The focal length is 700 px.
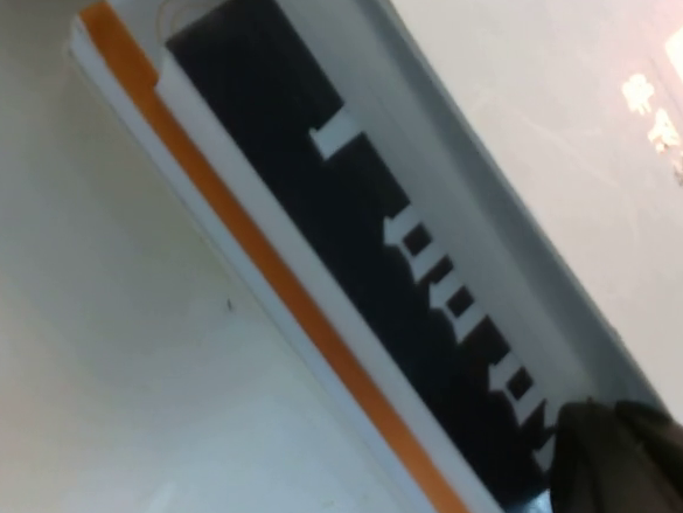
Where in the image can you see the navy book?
(349, 240)

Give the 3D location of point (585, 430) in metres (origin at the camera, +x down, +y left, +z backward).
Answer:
(0.024, -0.034, -0.099)

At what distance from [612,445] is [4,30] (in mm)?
149

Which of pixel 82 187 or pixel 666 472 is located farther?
pixel 82 187

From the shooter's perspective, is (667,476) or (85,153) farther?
(85,153)

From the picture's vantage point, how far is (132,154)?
16.7cm

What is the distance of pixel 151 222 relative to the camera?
0.167 meters

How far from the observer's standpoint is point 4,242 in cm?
15.4

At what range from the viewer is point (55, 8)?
0.164m

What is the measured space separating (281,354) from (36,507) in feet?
0.207

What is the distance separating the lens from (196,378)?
166 millimetres

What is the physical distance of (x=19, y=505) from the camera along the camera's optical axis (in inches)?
5.85

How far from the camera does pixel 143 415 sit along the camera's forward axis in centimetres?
16.0

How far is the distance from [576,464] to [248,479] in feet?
0.296

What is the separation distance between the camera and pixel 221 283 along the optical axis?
170mm

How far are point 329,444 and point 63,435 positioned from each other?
2.46 inches

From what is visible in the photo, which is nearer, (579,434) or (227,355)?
(579,434)

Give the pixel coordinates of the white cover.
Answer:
[550,102]

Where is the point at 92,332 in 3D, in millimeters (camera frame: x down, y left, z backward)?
(17, 56, -159)
